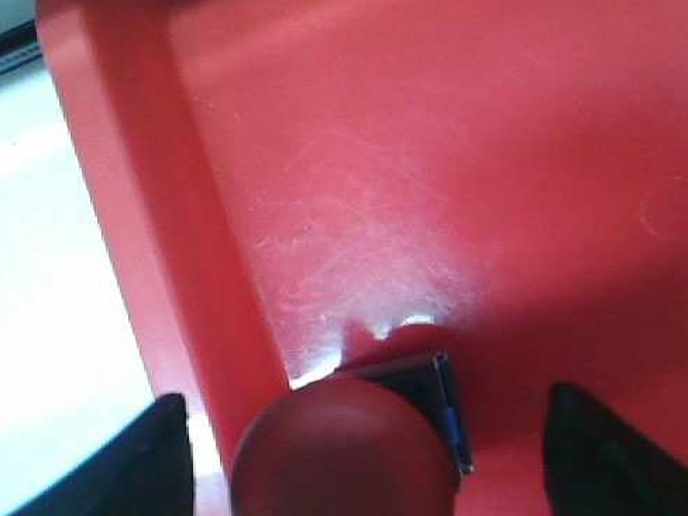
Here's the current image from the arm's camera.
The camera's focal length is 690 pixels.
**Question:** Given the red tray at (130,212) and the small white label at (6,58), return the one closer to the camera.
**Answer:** red tray

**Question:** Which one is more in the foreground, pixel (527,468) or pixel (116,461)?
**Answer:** pixel (116,461)

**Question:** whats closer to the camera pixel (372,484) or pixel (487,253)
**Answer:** pixel (372,484)

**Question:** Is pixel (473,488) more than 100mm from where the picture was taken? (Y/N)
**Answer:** Y.

